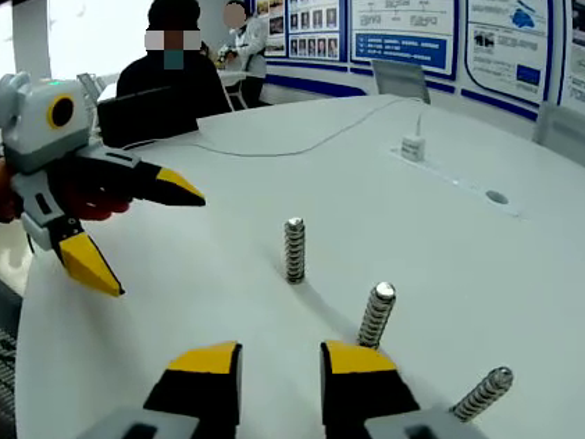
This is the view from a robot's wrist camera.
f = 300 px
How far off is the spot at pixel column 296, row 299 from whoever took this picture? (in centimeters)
22.6 centimeters

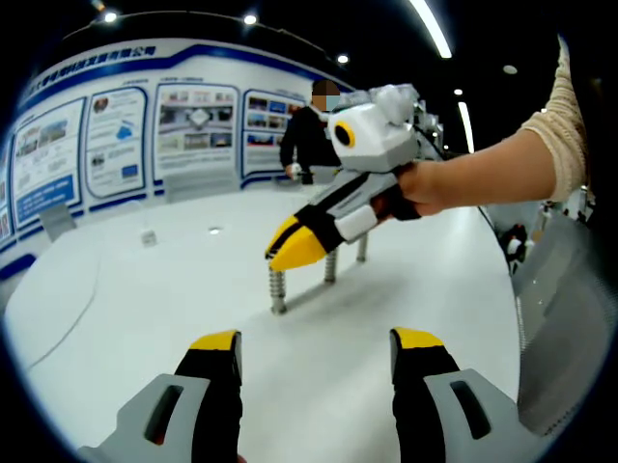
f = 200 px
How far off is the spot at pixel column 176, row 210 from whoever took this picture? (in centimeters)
66.0 centimeters

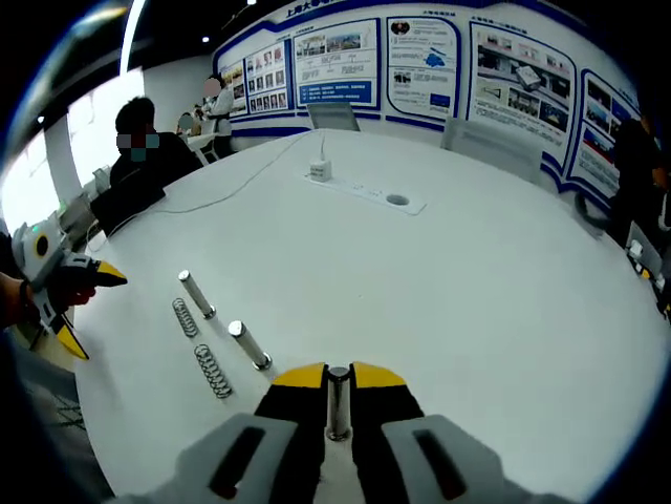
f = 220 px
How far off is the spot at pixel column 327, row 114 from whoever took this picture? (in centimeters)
130.6 centimeters

